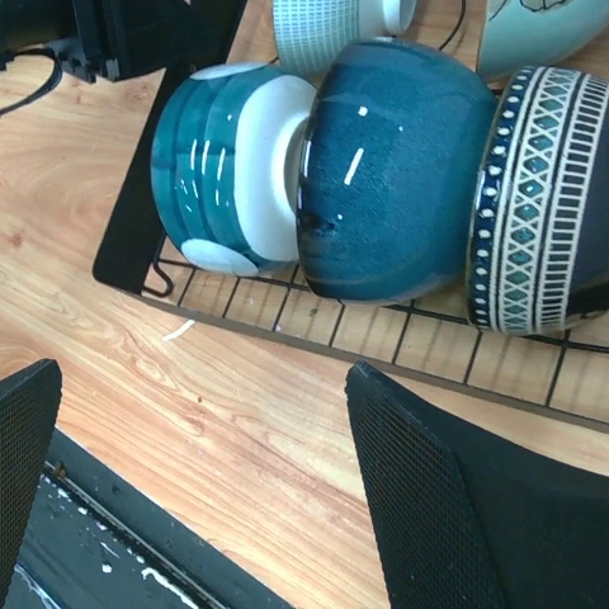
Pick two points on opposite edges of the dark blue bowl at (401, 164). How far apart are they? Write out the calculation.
True size ≈ 10.8 cm
Edge pixels: (363, 303), (415, 43)
Size in pixels = √((415 - 363)² + (303 - 43)²) = 265 px
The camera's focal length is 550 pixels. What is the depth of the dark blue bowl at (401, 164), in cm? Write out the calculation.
Depth = focal length · true size / size in pixels = 550 · 10.8 / 265 = 22.4 cm
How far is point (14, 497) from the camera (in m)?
0.118
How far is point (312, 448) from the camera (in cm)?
31.5
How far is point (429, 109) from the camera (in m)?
0.205
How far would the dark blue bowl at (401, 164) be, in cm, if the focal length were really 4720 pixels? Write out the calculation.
Depth = focal length · true size / size in pixels = 4720 · 10.8 / 265 = 192.4 cm
